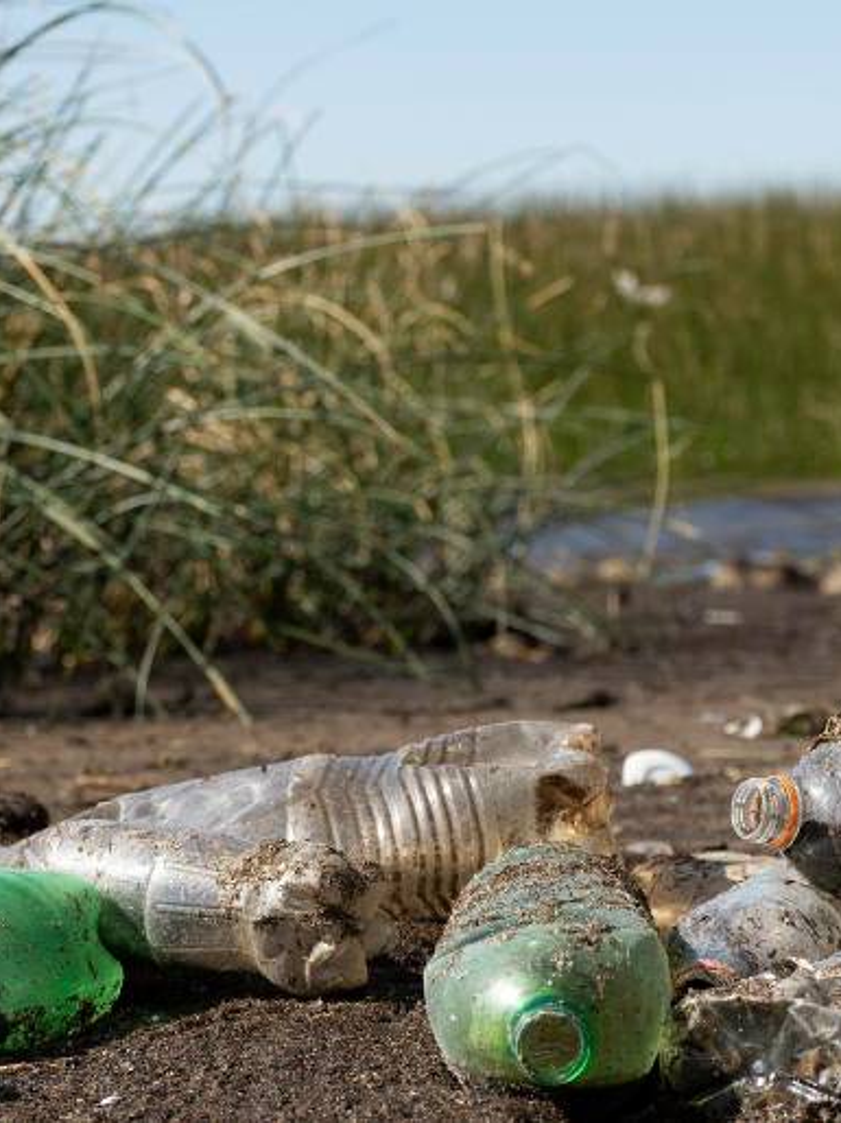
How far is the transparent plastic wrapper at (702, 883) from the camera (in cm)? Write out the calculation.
Edges: (628, 865), (780, 865)
Actual size ≈ 19.8 cm
Apparent size = 780 - 628 = 152 px
Focal length ≈ 2330 px
Depth = focal length · actual size / apparent size = 2330 · 19.8 / 152 = 303.5 cm
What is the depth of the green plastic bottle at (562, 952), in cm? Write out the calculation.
Edges: (422, 972), (671, 972)
Actual size ≈ 24.2 cm
Apparent size = 671 - 422 = 249 px
Depth = focal length · actual size / apparent size = 2330 · 24.2 / 249 = 226.4 cm
